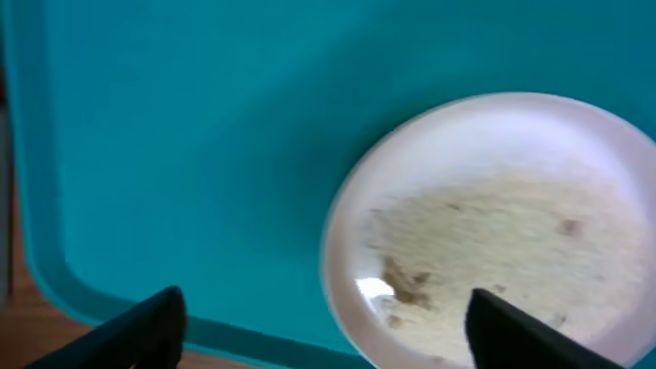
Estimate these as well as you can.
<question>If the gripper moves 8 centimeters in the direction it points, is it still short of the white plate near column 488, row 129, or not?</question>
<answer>Yes.</answer>
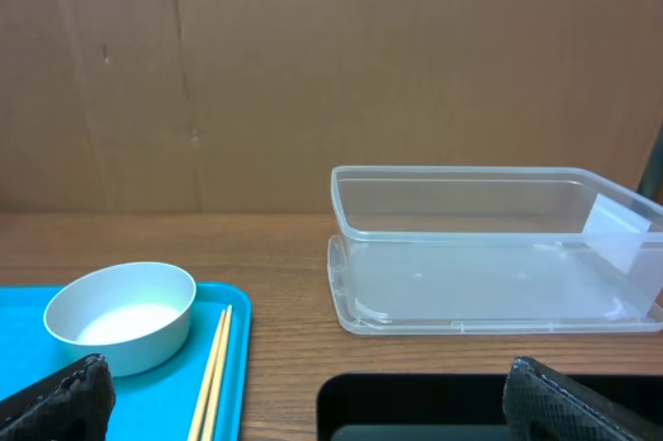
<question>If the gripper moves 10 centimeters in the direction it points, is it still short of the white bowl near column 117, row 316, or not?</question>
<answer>Yes.</answer>
